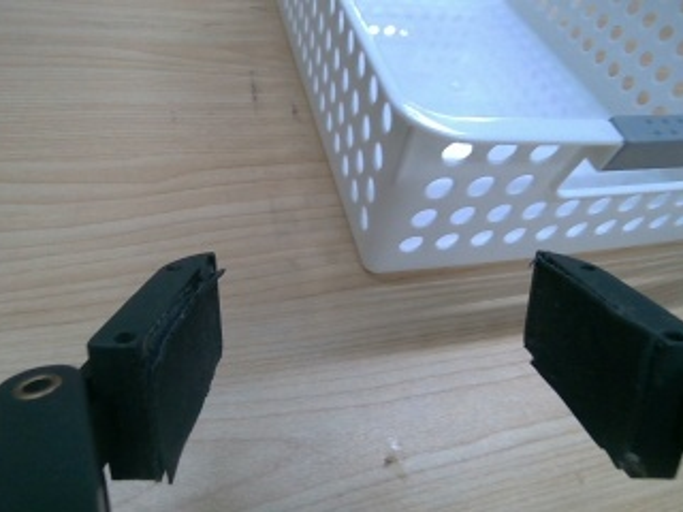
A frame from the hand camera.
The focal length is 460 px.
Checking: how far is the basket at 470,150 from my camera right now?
About 136 mm from the camera.
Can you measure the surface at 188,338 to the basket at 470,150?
approx 97 mm
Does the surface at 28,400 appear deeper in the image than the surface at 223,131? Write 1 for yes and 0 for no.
0
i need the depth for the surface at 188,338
Looks like 78 mm.
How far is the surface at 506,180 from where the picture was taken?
152 mm.
